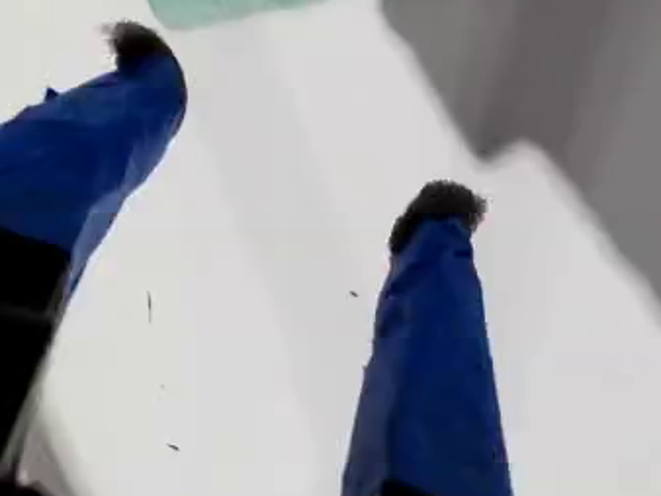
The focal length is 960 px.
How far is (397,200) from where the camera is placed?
0.692ft

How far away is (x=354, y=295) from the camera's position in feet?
0.76

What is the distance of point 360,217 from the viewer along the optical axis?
0.22m

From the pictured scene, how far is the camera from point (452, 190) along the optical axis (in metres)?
0.20

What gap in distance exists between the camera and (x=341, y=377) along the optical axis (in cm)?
24.8

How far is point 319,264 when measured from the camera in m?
0.23
